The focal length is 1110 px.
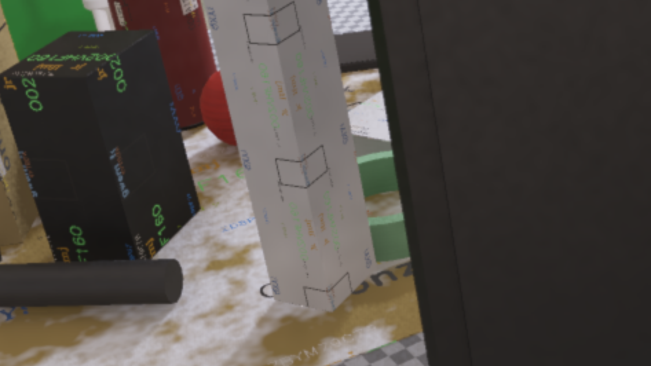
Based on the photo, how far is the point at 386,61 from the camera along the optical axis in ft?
0.830

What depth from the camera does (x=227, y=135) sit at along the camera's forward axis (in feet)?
2.556

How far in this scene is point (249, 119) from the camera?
55.4cm

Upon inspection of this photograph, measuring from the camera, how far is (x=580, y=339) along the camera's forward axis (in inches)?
11.94

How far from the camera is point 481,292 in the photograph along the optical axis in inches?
11.19

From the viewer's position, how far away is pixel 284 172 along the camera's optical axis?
558mm

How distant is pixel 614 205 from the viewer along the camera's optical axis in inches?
11.44

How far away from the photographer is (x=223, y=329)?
1.948ft

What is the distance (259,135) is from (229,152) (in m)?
0.246

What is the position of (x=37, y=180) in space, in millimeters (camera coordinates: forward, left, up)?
(667, 168, 1)

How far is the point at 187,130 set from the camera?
0.849m

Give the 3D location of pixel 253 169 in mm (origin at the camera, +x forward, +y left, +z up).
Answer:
(570, 36, 7)

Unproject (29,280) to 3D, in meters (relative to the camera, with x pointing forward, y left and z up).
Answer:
(0.635, 0.165, -0.054)
